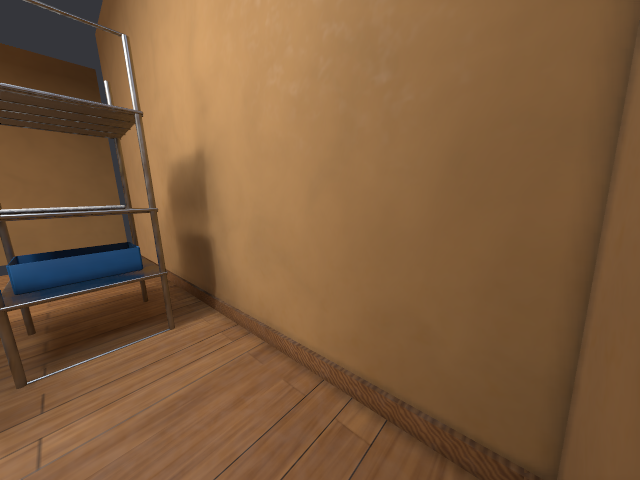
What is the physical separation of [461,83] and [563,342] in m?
0.556

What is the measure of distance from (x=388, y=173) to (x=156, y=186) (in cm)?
215.4

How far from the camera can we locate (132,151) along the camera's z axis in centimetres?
239.1

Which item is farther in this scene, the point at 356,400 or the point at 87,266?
the point at 87,266

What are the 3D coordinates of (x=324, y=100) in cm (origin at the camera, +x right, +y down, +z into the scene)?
(1.4, -43.6, 72.9)

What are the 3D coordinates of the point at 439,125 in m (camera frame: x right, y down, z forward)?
(0.272, -0.261, 0.531)

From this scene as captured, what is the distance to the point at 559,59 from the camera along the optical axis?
39.7cm

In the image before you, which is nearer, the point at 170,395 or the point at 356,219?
the point at 356,219

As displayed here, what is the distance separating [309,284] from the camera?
0.908m

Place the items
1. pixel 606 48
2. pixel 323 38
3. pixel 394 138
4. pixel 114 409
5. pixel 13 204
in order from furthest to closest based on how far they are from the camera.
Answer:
1. pixel 13 204
2. pixel 114 409
3. pixel 323 38
4. pixel 394 138
5. pixel 606 48

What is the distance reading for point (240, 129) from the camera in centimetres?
105.6

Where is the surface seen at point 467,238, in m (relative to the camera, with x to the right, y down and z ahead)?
(0.335, -0.003, 0.529)

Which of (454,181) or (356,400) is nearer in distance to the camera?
(454,181)

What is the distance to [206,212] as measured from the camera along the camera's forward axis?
1.433 metres

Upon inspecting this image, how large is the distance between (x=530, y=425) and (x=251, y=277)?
1081 mm

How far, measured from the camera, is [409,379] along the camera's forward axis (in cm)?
68.2

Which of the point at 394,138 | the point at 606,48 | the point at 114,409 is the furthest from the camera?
the point at 114,409

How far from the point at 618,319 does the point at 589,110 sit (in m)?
0.335

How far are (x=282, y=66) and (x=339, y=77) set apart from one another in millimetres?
275

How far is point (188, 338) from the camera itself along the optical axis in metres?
1.215

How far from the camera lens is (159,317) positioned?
1451 millimetres

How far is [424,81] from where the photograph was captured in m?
0.537

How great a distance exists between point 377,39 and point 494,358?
0.821 meters
